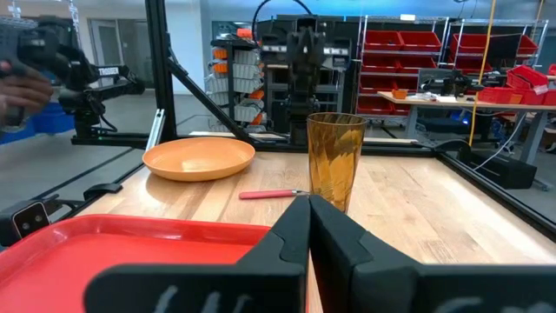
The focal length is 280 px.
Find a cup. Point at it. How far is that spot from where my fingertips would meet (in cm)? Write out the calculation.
Where the fingertips would meet: pixel (306, 205), depth: about 10.9 cm
Cup: pixel (334, 129), depth: about 37.3 cm
Ahead = object depth - fingertip depth = 37.3 - 10.9 = 26.4 cm
Right of the fingertips: about 6.3 cm
Down from the fingertips: about -5.6 cm
Total distance = sqrt(ahead^2 + right^2 + down^2) = sqrt(26.4^2 + 6.3^2 + (-5.6)^2) = 27.7 cm
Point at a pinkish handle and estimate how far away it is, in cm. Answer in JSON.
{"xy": [271, 194], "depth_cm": 50.8}
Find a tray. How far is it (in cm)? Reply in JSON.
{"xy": [53, 262], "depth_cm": 33.0}
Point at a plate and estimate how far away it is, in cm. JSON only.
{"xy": [207, 157], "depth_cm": 67.4}
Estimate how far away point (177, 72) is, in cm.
69.0
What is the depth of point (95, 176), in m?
2.565
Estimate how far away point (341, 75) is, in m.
3.562
